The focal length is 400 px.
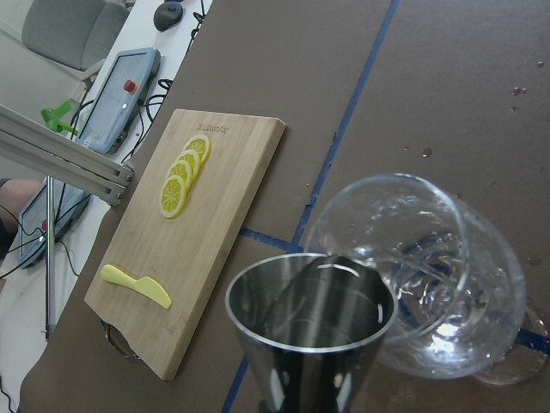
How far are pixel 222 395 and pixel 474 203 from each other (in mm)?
303

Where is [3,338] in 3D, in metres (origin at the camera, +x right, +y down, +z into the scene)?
(-0.693, 0.331, 1.014)

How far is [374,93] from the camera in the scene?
43.0 centimetres

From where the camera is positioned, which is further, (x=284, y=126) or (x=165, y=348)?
(x=284, y=126)

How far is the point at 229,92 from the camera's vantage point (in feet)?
1.969

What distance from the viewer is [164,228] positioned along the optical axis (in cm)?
54.6

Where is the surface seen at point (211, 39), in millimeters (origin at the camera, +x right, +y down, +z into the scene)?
(-110, -295, 694)

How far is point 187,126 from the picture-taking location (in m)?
0.606

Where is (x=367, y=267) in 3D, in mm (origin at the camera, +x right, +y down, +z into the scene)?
(39, 25, 171)

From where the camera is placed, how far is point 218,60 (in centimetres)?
65.4

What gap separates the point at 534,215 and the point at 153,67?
94.3 cm

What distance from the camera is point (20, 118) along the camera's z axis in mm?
541

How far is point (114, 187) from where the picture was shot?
655mm

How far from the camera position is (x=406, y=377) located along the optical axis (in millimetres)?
308

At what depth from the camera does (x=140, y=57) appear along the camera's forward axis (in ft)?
3.450

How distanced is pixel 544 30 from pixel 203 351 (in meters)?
0.453

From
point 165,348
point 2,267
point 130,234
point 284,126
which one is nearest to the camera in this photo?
point 165,348

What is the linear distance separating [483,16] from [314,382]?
392 mm

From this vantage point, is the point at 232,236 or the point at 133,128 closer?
the point at 232,236

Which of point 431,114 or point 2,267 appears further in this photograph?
point 2,267

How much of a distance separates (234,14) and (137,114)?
0.433 meters

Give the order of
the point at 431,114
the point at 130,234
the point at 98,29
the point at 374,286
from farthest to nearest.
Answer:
the point at 98,29 > the point at 130,234 > the point at 431,114 > the point at 374,286

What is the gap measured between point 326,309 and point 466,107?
27.4 cm
